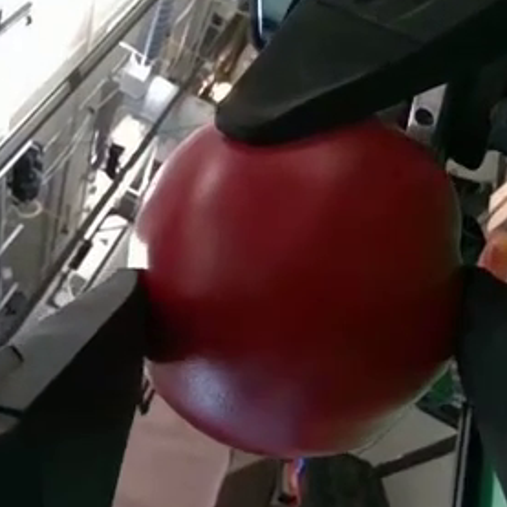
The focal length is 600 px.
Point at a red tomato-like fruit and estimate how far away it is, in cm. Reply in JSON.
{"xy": [299, 231], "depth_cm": 9.4}
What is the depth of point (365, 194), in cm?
9.5
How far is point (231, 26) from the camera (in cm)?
554.9
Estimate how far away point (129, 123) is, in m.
5.522
